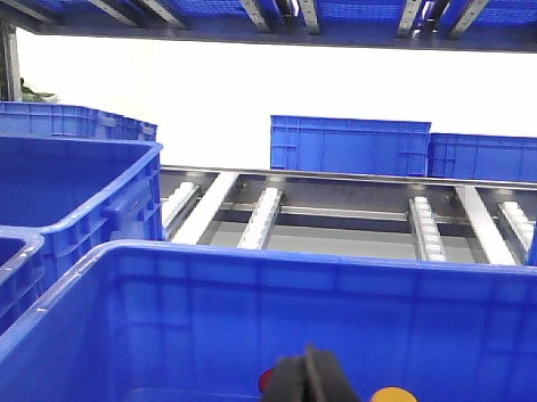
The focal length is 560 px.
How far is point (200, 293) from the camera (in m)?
0.497
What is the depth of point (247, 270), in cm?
48.2
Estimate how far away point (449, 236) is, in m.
1.021
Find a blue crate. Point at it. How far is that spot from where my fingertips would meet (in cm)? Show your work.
Where the fingertips would meet: pixel (306, 396), depth ≈ 11.7 cm
Blue crate: pixel (365, 147), depth ≈ 137.4 cm
Forward = object depth - fingertip depth = 137.4 - 11.7 = 125.7 cm
Right of the fingertips ≈ 15.2 cm
Down from the fingertips ≈ -27.1 cm
Distance = sqrt(forward^2 + right^2 + down^2) = sqrt(125.7^2 + 15.2^2 + (-27.1)^2) = 129.5 cm
